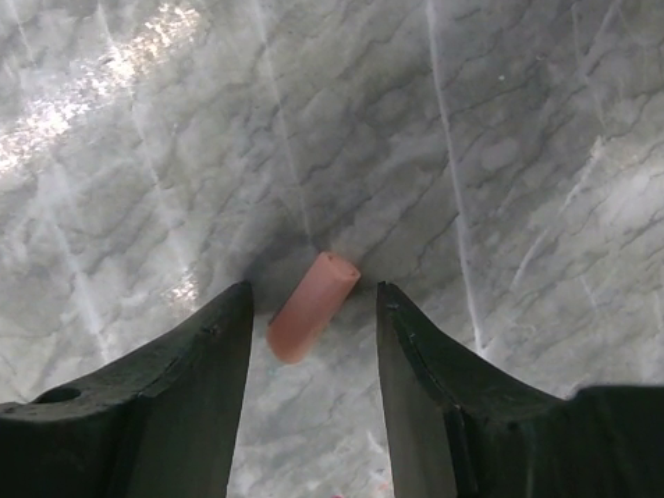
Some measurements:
Question: Of pixel (578,224) and pixel (166,450), which lies nearer to the camera? Tell me briefly.
Answer: Between pixel (578,224) and pixel (166,450), the one that comes first in depth is pixel (166,450).

Question: How far off is pixel (332,420) from whoever took this picture? Tell me briefly.
Answer: The distance from the camera to pixel (332,420) is 6.7 inches.

Question: Tell me how far into the scene pixel (436,274) sits, measured from the camera. Tell me briefly.
Answer: The z-distance from the camera to pixel (436,274) is 6.0 inches.

Question: What's nearer the camera in this picture, pixel (344,290) or pixel (654,429)? Tell me briefly.
Answer: Comparing how far pixel (344,290) and pixel (654,429) are from the camera, the nearer is pixel (654,429).

Question: What's the range from the camera to pixel (326,216)? Tell me briefly.
Answer: The z-distance from the camera to pixel (326,216) is 5.7 inches.

Question: Tell me the distance between pixel (332,420) and pixel (344,290). Tell me briefly.
Answer: In the real scene, pixel (332,420) and pixel (344,290) are separated by 1.9 inches, point to point.

Question: Now find how far pixel (326,216) is from pixel (578,224). Tell me briefly.
Answer: The 3D distance between pixel (578,224) and pixel (326,216) comes to 2.7 inches.

